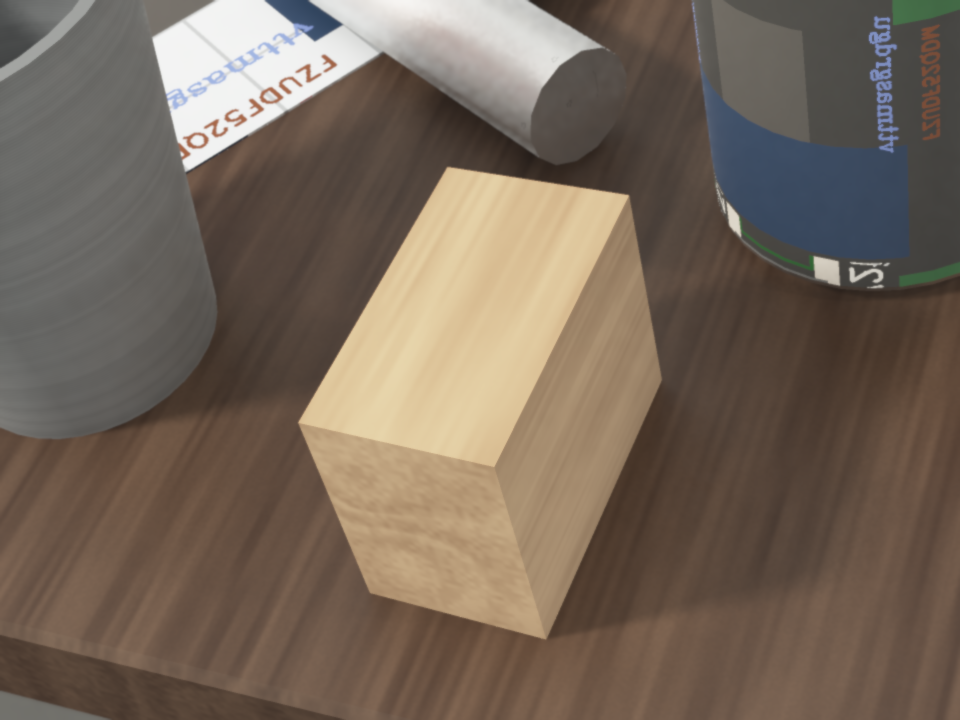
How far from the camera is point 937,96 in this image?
306 mm

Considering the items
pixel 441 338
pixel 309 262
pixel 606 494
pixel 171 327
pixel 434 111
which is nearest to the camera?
pixel 441 338

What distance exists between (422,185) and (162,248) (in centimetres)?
7.1

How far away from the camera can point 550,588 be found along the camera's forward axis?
0.307 metres

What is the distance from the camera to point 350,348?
0.296 metres

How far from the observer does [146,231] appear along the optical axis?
335mm

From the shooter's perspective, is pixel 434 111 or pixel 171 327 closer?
pixel 171 327

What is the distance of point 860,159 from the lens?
317mm

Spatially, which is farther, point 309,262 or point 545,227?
point 309,262

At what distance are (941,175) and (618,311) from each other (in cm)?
6.3

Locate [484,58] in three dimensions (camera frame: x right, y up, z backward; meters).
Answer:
(0.001, 0.063, -0.379)

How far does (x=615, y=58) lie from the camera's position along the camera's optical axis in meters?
0.377

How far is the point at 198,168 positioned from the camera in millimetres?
410

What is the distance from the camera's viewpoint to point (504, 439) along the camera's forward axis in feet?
0.908

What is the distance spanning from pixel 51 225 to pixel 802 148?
13.3 cm

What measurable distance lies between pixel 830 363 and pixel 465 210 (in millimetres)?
78

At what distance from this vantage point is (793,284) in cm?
35.3

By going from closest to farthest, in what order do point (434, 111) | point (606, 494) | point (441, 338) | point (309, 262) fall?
1. point (441, 338)
2. point (606, 494)
3. point (309, 262)
4. point (434, 111)

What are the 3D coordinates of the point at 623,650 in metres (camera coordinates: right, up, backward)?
(0.024, -0.049, -0.306)

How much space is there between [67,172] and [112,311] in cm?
3.7

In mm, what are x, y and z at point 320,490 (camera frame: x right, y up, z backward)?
(-30, -25, -341)

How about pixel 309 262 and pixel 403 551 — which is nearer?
pixel 403 551

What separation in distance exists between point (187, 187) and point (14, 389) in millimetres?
52
